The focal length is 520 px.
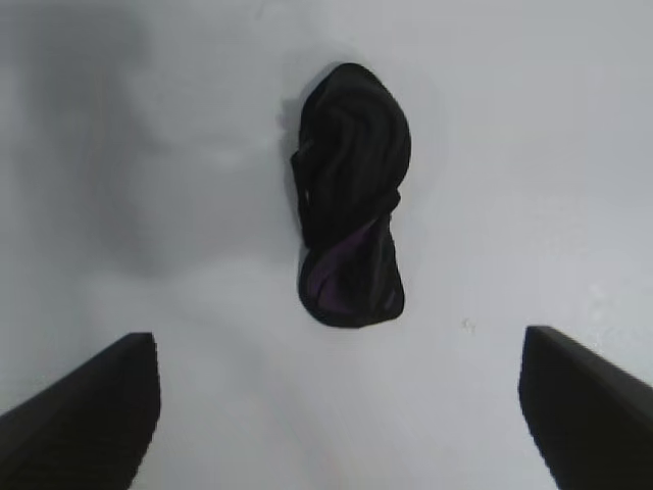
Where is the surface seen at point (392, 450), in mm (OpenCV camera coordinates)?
(33, 116, 281)

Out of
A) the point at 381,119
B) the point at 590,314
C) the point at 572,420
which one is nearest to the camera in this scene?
the point at 572,420

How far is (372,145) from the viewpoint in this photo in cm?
23.3

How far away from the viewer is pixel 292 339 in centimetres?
28.1

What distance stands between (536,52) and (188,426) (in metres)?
0.266

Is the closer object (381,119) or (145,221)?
(381,119)

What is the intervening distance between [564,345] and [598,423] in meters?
0.018

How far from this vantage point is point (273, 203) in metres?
0.276

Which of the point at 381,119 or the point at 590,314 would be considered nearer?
the point at 381,119

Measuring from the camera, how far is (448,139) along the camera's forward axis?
0.872ft

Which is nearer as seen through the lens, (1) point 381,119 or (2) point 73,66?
(1) point 381,119

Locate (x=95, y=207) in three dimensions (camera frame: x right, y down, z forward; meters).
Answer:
(-0.126, -0.014, 0.283)

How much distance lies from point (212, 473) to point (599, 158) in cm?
26.1

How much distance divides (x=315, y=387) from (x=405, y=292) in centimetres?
7.1

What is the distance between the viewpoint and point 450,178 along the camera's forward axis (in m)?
0.267

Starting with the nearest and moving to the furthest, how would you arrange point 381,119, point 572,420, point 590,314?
1. point 572,420
2. point 381,119
3. point 590,314

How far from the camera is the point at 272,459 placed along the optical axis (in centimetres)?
28.7

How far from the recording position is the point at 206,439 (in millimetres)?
289

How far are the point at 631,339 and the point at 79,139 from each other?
0.995 ft

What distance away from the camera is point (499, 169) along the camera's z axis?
26.5cm

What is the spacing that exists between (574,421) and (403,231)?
0.581ft

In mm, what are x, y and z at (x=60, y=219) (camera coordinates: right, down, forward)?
(-145, -7, 285)

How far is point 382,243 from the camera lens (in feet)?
0.810
